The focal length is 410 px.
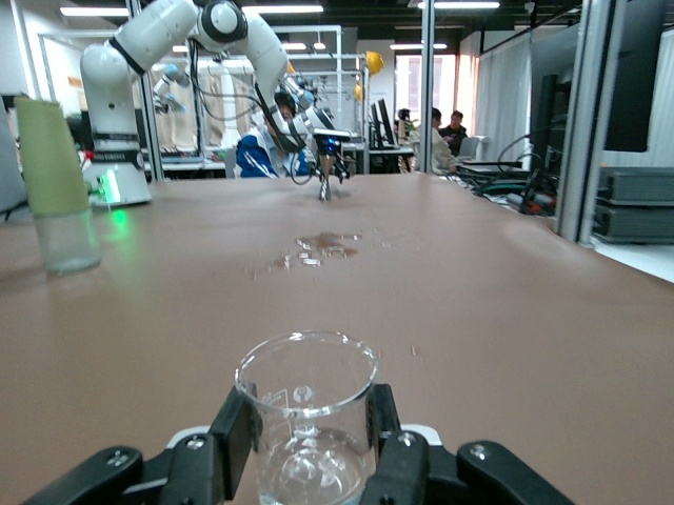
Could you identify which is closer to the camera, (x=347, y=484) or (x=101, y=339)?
(x=347, y=484)

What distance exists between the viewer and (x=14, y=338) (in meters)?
0.393

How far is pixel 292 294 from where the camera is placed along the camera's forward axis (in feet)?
1.598

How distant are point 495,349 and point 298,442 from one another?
0.869ft

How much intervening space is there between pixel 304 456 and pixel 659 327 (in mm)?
401

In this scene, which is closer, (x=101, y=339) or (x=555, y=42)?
(x=101, y=339)

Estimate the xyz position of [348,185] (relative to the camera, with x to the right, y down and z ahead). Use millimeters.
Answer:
(30, -239, 1420)

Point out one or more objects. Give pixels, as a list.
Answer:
- clear cup (306,404)

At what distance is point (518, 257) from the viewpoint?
0.601m

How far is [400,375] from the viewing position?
320 millimetres

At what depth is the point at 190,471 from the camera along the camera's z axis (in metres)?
0.099

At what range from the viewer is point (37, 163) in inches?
20.61

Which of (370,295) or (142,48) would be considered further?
(142,48)

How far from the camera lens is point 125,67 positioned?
3.287 ft

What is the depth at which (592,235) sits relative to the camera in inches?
29.78

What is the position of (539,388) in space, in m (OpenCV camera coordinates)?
(0.148, 0.100, 0.300)

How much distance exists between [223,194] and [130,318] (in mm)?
952

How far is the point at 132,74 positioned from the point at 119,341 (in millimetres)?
907
